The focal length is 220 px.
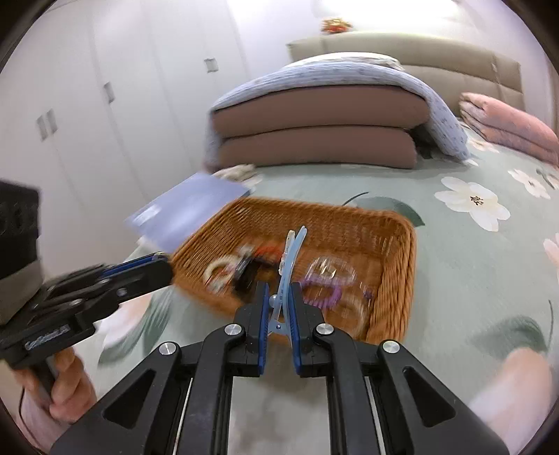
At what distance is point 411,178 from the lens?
1.370 ft

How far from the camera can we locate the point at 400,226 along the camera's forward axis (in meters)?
0.225

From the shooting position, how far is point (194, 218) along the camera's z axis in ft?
1.382

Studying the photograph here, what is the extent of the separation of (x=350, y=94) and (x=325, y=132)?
0.411ft

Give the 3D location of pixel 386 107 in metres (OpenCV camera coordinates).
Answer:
(0.263, -0.303, 0.408)

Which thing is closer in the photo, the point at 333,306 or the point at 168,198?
the point at 333,306

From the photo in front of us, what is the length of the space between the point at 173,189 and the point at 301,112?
1.257ft

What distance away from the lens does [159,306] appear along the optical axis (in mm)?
285

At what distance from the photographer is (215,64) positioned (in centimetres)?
123.7

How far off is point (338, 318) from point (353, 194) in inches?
11.31

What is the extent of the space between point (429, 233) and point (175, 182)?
1.317m

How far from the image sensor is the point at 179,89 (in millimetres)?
1056

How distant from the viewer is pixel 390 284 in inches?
7.71

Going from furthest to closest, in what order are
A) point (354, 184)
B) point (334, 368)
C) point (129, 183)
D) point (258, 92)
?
point (129, 183) > point (258, 92) > point (354, 184) > point (334, 368)

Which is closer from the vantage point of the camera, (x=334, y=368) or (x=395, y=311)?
(x=334, y=368)

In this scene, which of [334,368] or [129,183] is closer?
[334,368]

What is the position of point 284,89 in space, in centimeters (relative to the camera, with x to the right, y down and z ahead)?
(1.6, -38.4, 48.4)

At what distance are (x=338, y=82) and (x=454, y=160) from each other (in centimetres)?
40.6

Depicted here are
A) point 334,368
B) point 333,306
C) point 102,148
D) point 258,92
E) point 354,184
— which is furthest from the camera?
point 102,148

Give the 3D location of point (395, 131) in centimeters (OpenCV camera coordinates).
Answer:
(29.6, -25.6, 44.0)

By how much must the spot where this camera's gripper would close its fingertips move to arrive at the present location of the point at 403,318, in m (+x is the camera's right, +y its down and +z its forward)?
(0.098, 0.031, 0.010)

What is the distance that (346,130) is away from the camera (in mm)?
481

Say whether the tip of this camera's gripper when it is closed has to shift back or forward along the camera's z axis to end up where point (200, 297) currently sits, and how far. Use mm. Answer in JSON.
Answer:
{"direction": "forward", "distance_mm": 76}

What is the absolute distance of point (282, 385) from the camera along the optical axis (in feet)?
0.568

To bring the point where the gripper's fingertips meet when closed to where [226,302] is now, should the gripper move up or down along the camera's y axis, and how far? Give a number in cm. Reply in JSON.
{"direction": "down", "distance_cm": 2.9}

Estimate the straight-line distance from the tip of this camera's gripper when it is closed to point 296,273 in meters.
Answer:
0.145

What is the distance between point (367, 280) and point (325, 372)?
0.193 m
